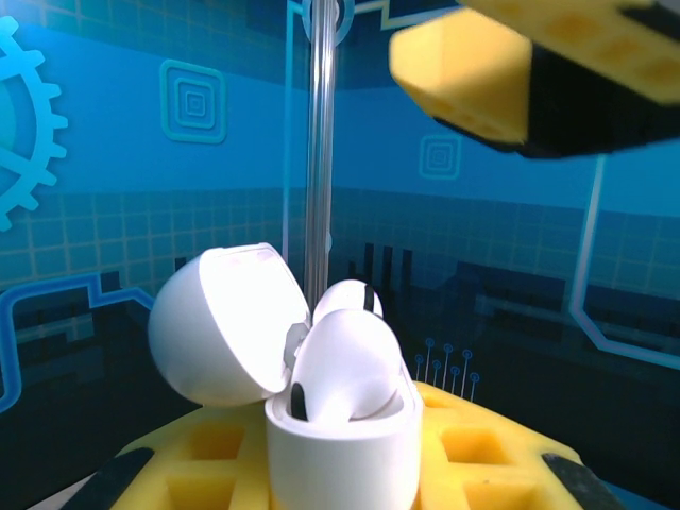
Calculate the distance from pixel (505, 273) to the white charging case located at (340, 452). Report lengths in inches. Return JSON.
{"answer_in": 27}
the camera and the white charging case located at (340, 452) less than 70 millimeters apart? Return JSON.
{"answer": true}
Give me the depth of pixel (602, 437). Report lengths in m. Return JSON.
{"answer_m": 0.63}
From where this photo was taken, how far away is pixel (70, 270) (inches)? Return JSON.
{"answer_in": 21}
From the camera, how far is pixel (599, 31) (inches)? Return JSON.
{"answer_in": 3}
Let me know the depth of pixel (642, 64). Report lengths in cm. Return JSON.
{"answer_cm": 9}
